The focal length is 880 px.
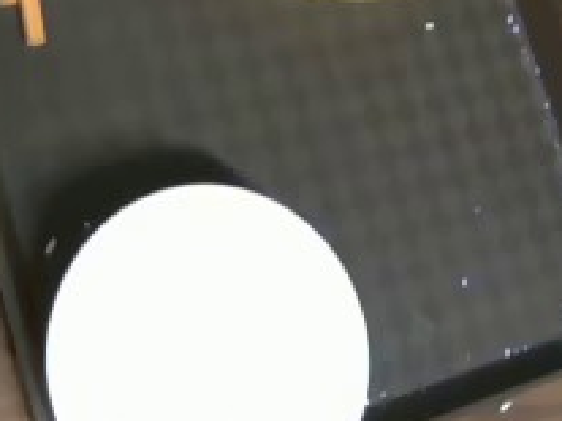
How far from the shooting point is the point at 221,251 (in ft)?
1.094

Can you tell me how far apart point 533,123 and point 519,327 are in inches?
3.89

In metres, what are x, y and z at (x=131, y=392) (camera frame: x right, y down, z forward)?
(-0.058, 0.069, 0.332)

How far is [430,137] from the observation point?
42.3 centimetres

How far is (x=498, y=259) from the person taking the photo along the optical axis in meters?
0.428

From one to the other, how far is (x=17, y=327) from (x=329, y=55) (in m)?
0.186

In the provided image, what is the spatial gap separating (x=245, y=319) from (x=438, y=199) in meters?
0.119

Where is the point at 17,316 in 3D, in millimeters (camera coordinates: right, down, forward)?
(-96, 39, 312)

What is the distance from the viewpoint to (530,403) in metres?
0.427

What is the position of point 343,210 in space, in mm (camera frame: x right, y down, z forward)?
(25, 0, 394)

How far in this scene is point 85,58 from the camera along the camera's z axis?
0.349m

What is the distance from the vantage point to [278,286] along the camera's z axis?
0.338 m

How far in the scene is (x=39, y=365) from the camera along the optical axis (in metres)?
0.312

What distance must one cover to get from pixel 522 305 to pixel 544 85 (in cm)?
11.0

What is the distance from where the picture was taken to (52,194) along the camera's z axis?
332mm

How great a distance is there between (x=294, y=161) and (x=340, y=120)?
0.031 m

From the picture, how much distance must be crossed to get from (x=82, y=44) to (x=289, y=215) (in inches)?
4.33

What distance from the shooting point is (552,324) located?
1.433 feet
